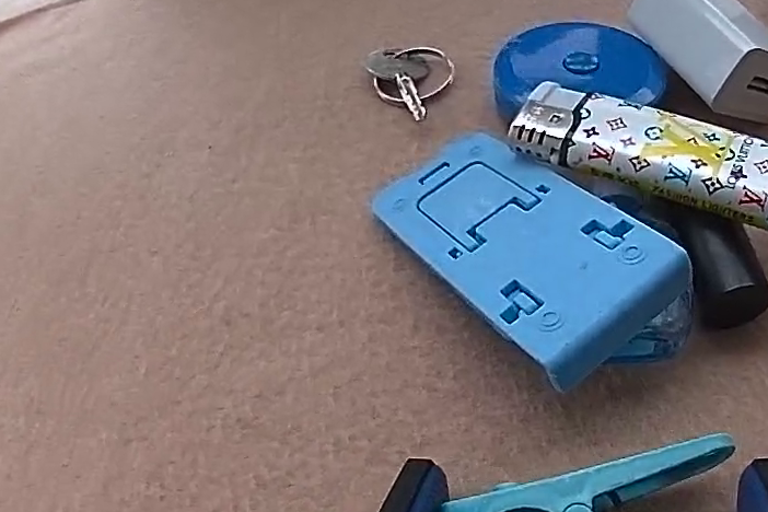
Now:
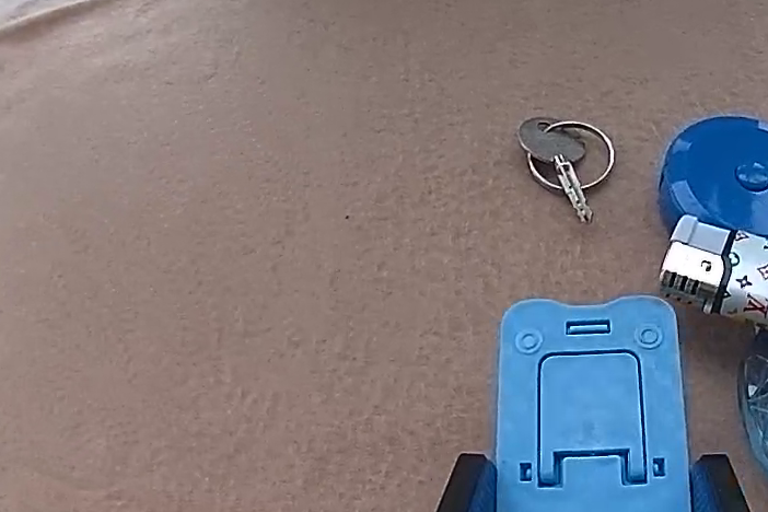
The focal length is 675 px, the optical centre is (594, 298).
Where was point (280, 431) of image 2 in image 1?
[132, 327]
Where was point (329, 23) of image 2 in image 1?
[214, 5]
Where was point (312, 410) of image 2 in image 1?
[161, 306]
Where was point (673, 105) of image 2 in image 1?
[517, 29]
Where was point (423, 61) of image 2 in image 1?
[291, 22]
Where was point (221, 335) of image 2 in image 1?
[93, 255]
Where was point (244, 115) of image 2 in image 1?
[133, 83]
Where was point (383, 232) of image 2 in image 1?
[240, 153]
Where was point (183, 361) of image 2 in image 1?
[58, 281]
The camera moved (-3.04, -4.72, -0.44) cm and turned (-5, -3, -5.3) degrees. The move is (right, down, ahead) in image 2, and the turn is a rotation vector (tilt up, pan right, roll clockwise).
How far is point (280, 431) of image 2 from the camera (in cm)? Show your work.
Same point in image 1: (132, 327)
Lens distortion: too large to triangulate
Depth by eye ≈ 14.8 cm
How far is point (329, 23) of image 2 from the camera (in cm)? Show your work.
Same point in image 1: (214, 5)
Lens distortion: too large to triangulate
Depth by eye ≈ 21.8 cm
